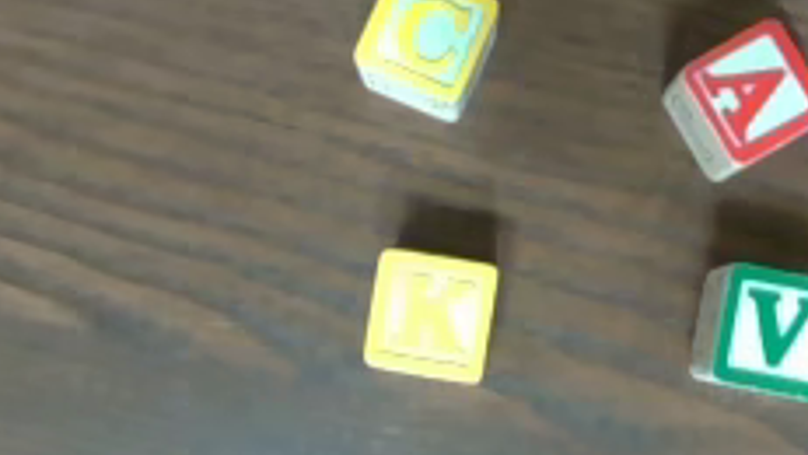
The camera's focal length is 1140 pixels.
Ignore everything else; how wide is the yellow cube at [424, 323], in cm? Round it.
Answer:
3 centimeters
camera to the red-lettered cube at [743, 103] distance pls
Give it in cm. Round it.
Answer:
Maybe 29 centimeters.
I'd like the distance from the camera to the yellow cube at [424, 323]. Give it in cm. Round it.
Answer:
About 29 centimeters.
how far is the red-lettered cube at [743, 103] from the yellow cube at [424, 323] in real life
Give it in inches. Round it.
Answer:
Looks like 4 inches.
